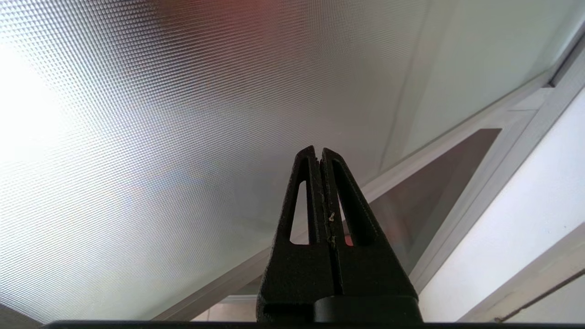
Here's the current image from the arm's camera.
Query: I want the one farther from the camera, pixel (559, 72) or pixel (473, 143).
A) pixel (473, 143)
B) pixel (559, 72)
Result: A
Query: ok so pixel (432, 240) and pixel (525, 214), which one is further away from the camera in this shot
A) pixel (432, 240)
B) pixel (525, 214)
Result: A
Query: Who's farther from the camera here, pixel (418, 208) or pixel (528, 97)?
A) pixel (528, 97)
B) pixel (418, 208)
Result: B
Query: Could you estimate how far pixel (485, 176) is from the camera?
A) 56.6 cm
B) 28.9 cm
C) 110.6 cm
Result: A
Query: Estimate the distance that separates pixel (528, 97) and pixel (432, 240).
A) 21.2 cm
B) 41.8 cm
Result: B
